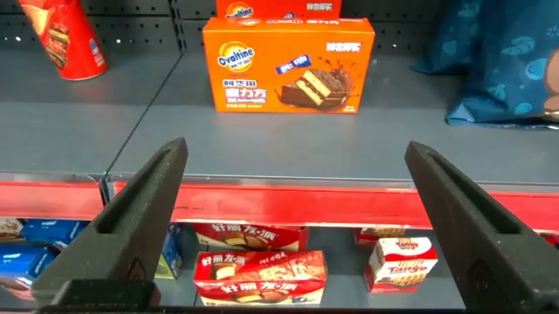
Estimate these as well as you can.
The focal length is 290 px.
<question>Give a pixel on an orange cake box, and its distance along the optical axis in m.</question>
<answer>(x=288, y=64), 0.333 metres</answer>
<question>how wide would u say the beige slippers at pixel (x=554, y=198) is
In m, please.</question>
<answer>Not in frame.</answer>
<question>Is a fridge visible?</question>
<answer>No.</answer>
